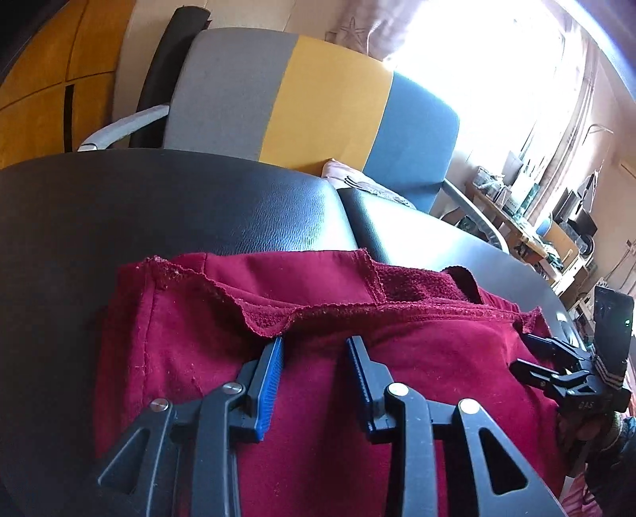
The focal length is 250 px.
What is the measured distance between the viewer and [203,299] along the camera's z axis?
121mm

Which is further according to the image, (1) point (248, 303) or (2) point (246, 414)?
(1) point (248, 303)

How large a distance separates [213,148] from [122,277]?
0.765 meters

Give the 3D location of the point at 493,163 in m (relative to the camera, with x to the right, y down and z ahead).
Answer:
(1.134, -0.712, 1.100)

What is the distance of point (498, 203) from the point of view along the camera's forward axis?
3.348ft

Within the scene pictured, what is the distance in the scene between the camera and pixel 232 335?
11.8 cm

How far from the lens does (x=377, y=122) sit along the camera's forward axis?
72.1 centimetres

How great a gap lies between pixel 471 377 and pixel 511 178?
1764 millimetres

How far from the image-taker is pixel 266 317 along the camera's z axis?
0.126 metres

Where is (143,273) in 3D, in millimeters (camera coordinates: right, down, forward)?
(-95, -2, 113)

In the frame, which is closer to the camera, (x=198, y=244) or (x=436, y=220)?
(x=198, y=244)

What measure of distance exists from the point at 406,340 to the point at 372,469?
74 mm

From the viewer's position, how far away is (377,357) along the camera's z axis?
0.124 metres

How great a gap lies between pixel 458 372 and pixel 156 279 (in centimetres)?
18.5

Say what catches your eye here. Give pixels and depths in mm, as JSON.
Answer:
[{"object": "maroon garment", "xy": [337, 398], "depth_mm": 106}, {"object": "black worktop", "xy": [166, 215], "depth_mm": 194}]

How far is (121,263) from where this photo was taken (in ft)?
0.469

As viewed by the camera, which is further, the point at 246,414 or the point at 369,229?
the point at 369,229

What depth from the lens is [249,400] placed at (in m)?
0.074
